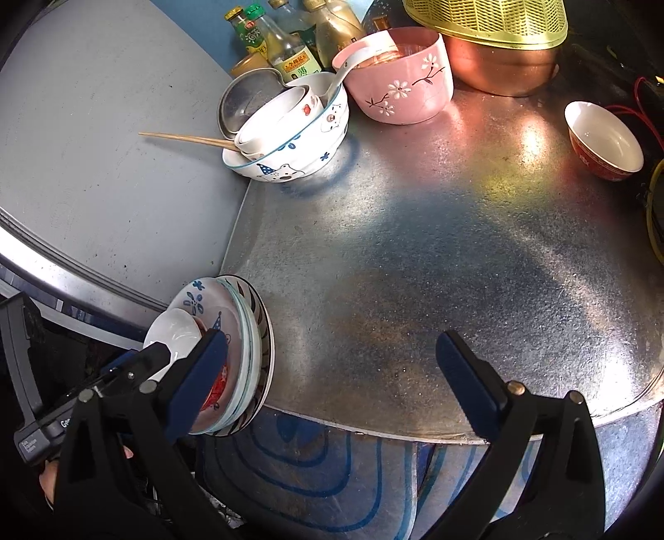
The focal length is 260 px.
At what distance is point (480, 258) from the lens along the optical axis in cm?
19.5

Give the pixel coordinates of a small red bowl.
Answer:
(606, 141)

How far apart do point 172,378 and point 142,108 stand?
43.0cm

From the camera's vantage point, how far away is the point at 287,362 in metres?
0.248

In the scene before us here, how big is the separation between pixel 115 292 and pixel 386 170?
39.3 centimetres

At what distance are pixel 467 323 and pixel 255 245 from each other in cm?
28.0

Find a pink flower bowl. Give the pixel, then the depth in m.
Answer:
[399, 79], 0.221 m

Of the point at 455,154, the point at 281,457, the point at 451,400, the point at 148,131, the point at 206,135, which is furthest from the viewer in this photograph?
the point at 206,135

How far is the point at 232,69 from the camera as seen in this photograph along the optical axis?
31.5cm

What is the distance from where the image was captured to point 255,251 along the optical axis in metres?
0.341

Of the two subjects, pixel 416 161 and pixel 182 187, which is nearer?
pixel 416 161

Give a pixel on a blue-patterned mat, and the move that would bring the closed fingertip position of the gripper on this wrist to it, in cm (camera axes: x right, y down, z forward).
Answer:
(332,478), offset (0.4, 16.5, 4.8)

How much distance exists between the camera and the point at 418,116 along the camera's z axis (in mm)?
272

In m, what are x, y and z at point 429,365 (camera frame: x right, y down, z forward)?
(0.083, 0.083, 0.183)

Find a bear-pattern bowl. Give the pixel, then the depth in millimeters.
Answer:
(299, 158), 274 millimeters

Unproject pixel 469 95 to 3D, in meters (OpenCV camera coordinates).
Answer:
(0.208, -0.247, 0.272)

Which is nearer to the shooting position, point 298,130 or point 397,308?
point 397,308

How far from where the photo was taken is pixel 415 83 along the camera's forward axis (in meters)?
0.224

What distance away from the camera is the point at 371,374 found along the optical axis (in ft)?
0.668

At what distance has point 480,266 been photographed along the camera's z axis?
0.193 meters

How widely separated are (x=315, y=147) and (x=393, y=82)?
0.392 ft
